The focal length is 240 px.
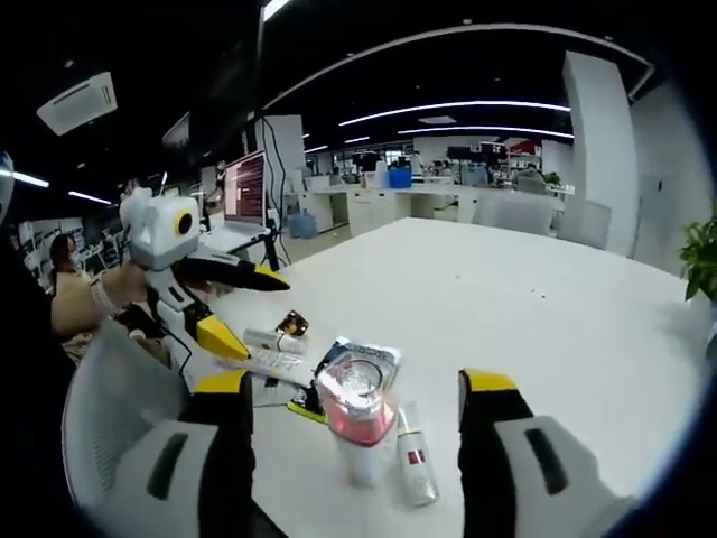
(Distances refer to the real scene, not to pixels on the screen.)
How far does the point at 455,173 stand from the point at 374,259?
466.8cm

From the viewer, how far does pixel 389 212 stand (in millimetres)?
2749

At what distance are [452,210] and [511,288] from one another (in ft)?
14.719

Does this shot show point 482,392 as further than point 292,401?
No

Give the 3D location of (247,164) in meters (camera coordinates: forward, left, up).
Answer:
(0.645, 0.349, 0.334)

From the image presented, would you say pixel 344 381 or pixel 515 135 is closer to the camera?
pixel 344 381

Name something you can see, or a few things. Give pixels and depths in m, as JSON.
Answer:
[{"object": "red label", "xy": [413, 457], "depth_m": 0.163}]

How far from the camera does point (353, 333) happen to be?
0.400 m

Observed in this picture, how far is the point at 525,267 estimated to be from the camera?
0.544 meters

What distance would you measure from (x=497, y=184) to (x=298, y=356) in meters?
3.689

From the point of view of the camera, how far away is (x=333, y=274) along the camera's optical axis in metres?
0.642

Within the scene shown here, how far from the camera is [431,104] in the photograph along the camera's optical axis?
3.775 meters

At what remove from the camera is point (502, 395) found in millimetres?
70

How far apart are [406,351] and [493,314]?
195 mm

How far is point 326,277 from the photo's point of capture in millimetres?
629

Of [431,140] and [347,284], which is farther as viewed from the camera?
[431,140]

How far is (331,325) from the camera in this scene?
42.8 centimetres

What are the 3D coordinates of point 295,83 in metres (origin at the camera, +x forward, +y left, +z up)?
(2.838, 0.981, 2.978)
